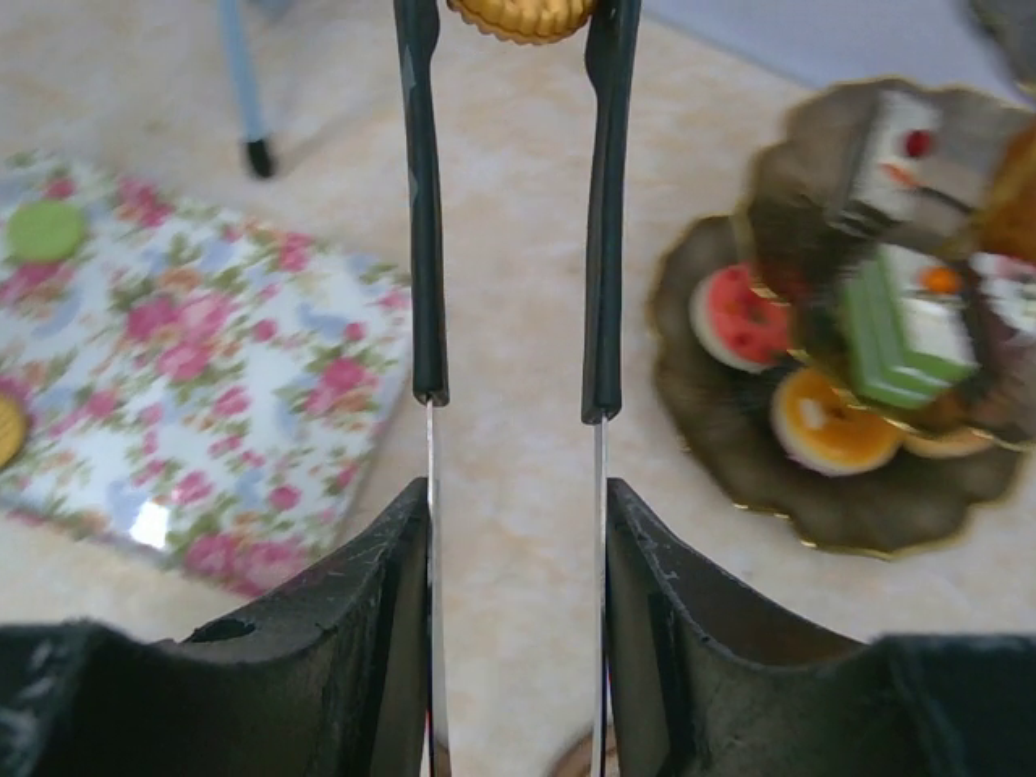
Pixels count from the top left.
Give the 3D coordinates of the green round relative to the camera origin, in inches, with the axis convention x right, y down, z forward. (-12.3, -4.2, 17.3)
